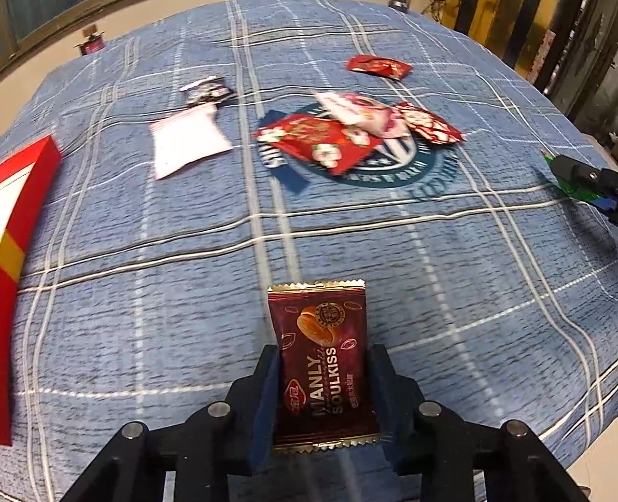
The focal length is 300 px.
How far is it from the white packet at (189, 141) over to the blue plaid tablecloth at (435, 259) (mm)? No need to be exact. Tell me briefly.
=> Straight line: 186 millimeters.
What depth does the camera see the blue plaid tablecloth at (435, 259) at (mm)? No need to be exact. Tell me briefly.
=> 155 millimeters, roughly.
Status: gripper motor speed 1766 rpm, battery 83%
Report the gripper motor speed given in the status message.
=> The gripper motor speed is 1766 rpm.
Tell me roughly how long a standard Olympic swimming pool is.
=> An Olympic swimming pool is 50 metres long.
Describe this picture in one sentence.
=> A black two-fingered gripper is positioned around a dark red snack packet on a blue plaid cloth, with several other small wrapped packets scattered farther back.
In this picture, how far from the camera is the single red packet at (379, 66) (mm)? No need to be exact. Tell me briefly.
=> Roughly 280 millimeters from the viewpoint.
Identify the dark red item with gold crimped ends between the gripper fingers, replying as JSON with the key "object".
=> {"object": "wrapped snack packet"}
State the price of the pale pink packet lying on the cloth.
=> Can't tell from the photo.
